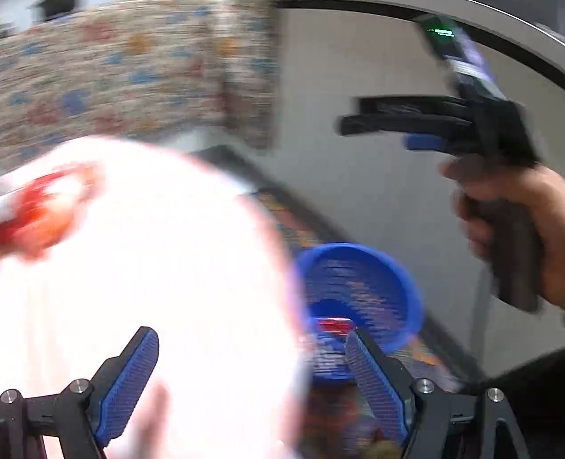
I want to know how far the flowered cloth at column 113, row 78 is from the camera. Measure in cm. About 69.8 cm
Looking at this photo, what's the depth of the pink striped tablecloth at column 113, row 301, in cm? About 16.2 cm
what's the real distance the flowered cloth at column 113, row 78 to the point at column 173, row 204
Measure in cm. About 81.4 cm
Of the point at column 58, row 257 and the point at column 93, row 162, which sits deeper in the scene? The point at column 93, row 162
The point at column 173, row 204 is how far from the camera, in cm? About 24.8 cm
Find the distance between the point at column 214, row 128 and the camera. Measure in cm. About 101.0 cm
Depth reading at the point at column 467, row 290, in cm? About 50.2 cm
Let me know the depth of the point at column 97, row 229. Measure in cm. About 21.4 cm
